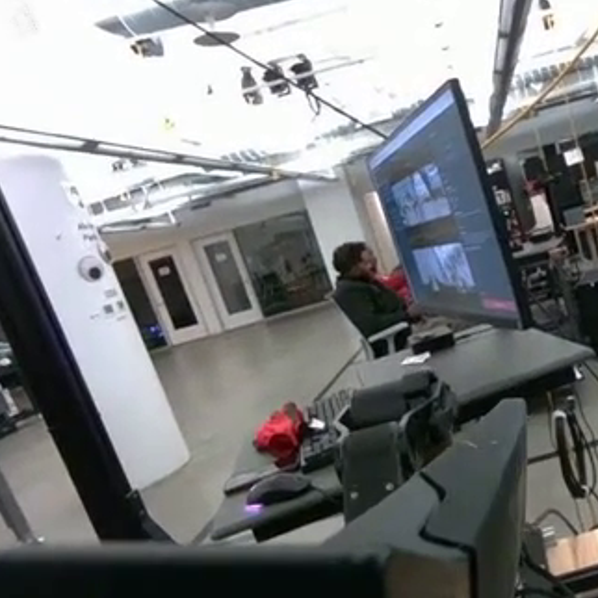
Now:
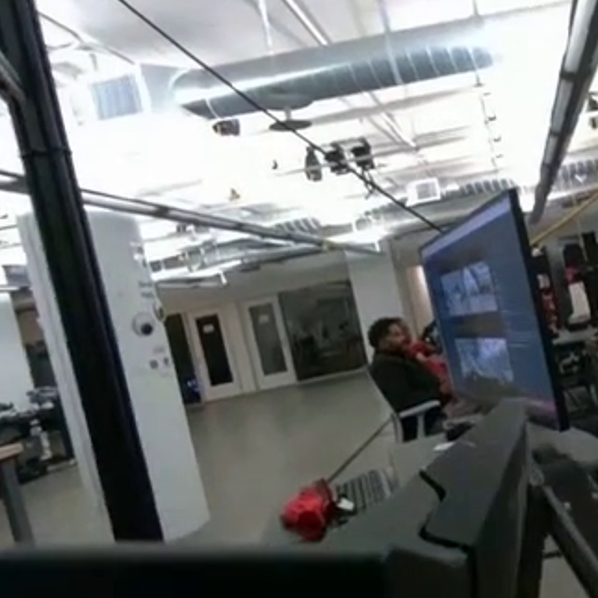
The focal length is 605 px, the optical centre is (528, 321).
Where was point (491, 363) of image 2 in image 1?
[450, 270]
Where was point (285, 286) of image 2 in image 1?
[239, 222]
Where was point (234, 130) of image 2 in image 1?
[157, 50]
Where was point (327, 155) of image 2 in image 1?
[265, 74]
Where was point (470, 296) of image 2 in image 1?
[423, 202]
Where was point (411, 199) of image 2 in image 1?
[361, 120]
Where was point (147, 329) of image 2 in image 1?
[95, 274]
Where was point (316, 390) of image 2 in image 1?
[284, 326]
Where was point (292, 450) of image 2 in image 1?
[266, 385]
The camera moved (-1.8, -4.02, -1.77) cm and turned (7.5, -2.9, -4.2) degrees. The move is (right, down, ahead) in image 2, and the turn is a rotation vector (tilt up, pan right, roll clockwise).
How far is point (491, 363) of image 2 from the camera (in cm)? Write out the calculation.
Match in image 1: (450, 270)
Lens distortion: small
Corrected for the turn = (450, 270) rotated by (-7.5, 2.9, 4.2) degrees = (482, 345)
Disparity in y = 345 − 363 = -18 px
Pixels from centre = 345 − 321 = 24 px
Depth = (focal length × move down − pixels from centre × move ahead) ÷ disparity = (605 × (-4.02) − 24 × (-1.77)) ÷ (-18) = (-2432.1 − (-42.48)) ÷ (-18) = -2389.62 ÷ (-18) = 132.8 cm
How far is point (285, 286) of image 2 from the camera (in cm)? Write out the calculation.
Match in image 1: (239, 222)
Lens distortion: small
Corrected for the turn = (239, 222) rotated by (-7.5, 2.9, 4.2) degrees = (284, 284)
Disparity in y = 284 − 286 = -2 px, too small to triangulate
Depth by eye ≈ 553.9 cm
